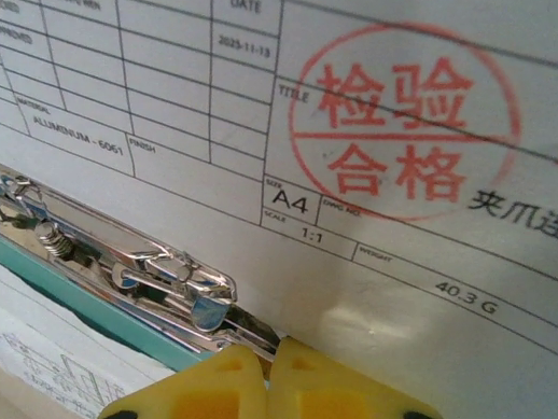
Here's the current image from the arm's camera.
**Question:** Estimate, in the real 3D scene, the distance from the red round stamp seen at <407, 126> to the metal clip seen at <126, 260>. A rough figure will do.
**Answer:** 76 mm

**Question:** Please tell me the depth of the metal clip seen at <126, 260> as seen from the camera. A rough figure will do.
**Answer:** 99 mm

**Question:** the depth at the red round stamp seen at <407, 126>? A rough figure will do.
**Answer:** 47 mm

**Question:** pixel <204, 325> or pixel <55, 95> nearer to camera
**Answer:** pixel <55, 95>

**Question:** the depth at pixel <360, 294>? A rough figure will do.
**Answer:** 68 mm

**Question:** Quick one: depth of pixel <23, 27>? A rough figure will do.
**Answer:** 64 mm

